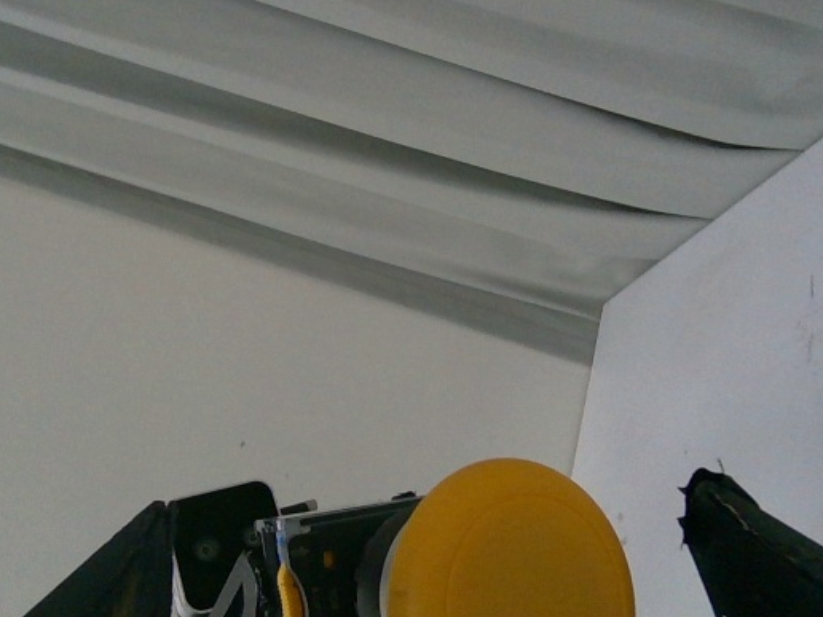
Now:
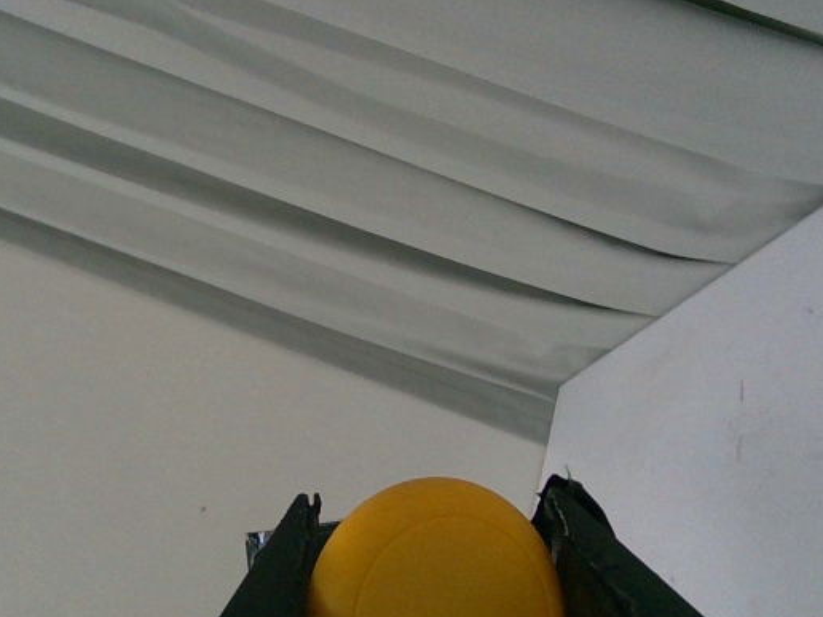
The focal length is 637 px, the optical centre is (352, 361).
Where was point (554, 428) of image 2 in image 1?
[599, 347]
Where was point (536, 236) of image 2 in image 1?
[578, 133]
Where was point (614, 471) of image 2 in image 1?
[666, 385]
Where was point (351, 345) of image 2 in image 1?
[383, 271]
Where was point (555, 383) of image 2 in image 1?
[599, 300]
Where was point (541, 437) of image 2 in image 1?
[585, 358]
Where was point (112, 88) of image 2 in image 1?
out of view
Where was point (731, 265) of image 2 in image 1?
[799, 151]
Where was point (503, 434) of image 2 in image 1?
[544, 356]
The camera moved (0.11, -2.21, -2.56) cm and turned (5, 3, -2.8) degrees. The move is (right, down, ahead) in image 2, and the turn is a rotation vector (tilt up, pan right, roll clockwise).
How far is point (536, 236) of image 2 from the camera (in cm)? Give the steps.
Same point in image 1: (578, 133)
Lens distortion: small
Corrected for the turn = (578, 133) rotated by (-5, -3, 2.8) degrees = (545, 207)
Parallax in y = 207 - 236 = -29 px
Pixels from centre = 207 - 361 = -154 px
Depth = (focal length * move down - pixels from centre * move ahead) / parallax = (637 * (-2.21) - (-154) * (-2.56)) / (-29) = (-1407.77 - 394.24) / (-29) = -1802.01 / (-29) = 62.1 cm
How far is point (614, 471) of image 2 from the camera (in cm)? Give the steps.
Same point in image 1: (666, 385)
Lens distortion: small
Corrected for the turn = (666, 385) rotated by (-5, -3, 2.8) degrees = (625, 454)
Parallax in y = 454 - 471 = -17 px
Pixels from centre = 454 - 361 = 93 px
Depth = (focal length * move down - pixels from centre * move ahead) / parallax = (637 * (-2.21) - 93 * (-2.56)) / (-17) = (-1407.77 - (-238.08)) / (-17) = -1169.69 / (-17) = 68.8 cm
